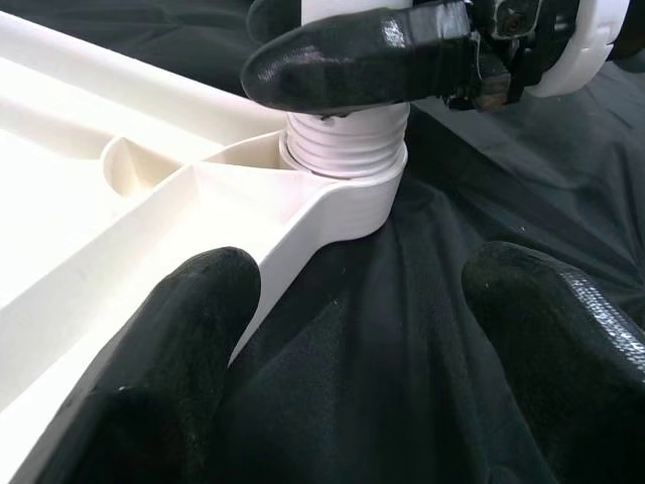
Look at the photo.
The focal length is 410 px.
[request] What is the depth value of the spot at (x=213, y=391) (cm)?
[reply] Approximately 7 cm
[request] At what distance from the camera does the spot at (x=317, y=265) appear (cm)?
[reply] Approximately 16 cm
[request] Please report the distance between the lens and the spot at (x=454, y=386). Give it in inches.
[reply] Approximately 5 in
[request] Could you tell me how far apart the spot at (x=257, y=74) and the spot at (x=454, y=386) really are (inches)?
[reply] Approximately 4 in
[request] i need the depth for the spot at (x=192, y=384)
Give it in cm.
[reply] Approximately 6 cm
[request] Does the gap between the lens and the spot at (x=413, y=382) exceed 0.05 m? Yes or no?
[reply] Yes
